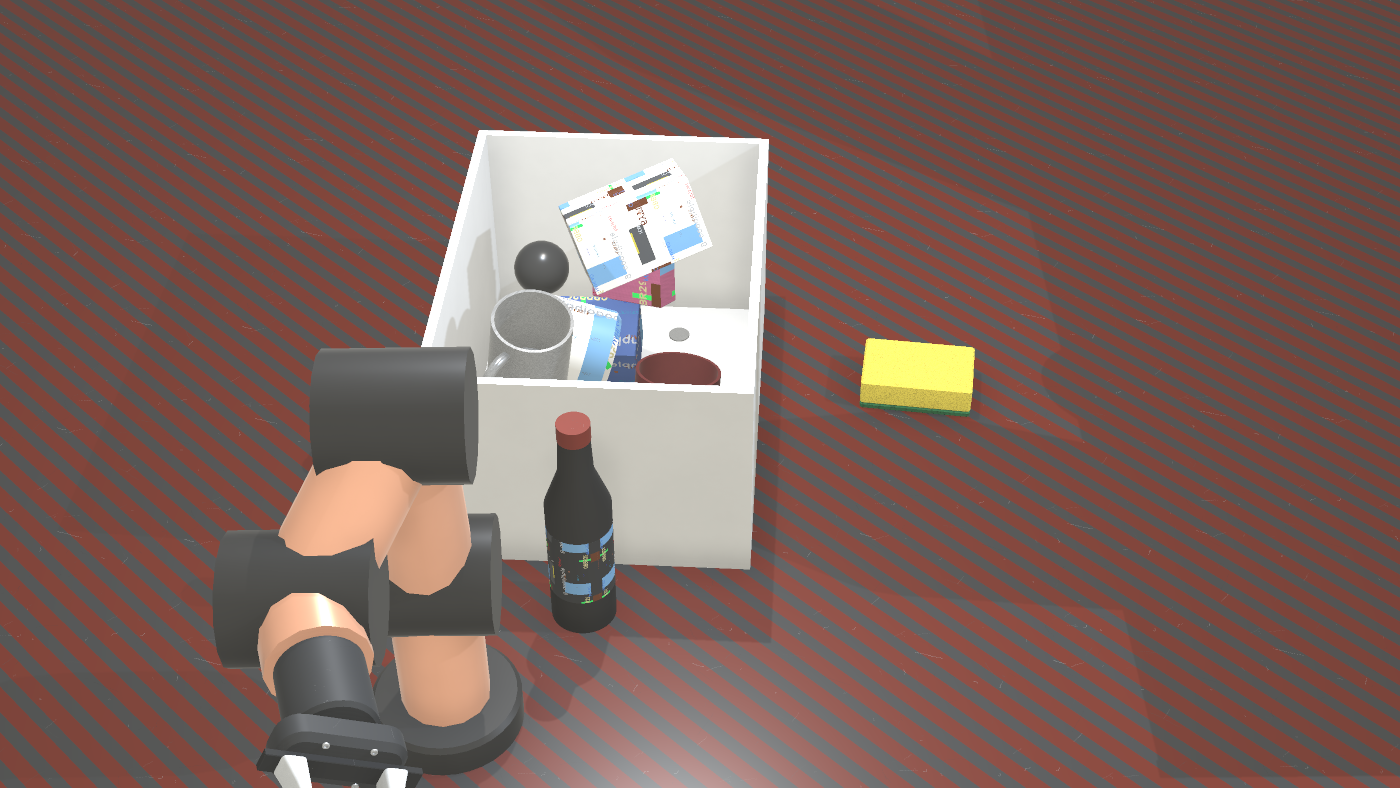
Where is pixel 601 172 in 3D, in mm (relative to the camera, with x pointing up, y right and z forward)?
(231, -103, 1996)

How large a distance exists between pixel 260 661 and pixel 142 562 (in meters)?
0.544

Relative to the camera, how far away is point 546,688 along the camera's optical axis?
170.0cm

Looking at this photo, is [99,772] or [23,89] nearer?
[99,772]

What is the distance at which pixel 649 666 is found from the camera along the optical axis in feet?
5.641

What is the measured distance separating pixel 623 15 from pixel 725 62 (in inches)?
7.21

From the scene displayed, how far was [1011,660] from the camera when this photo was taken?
5.655 feet

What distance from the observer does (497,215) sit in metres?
2.040

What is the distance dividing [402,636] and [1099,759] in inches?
23.67

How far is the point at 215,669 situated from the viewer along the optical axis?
1.718m

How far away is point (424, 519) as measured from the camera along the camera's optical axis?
1428 millimetres

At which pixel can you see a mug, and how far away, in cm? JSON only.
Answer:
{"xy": [530, 331], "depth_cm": 183.0}

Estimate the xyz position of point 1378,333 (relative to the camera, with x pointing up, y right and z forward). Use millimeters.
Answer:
(66, 735, 2073)

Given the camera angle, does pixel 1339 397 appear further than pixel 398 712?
Yes

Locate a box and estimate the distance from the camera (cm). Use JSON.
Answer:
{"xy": [635, 226], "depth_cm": 183.8}

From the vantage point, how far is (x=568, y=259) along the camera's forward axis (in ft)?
6.801

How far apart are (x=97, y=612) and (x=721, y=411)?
2.009ft

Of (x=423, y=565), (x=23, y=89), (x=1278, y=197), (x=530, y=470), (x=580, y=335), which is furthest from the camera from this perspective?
(x=23, y=89)

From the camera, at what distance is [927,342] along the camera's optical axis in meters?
2.064
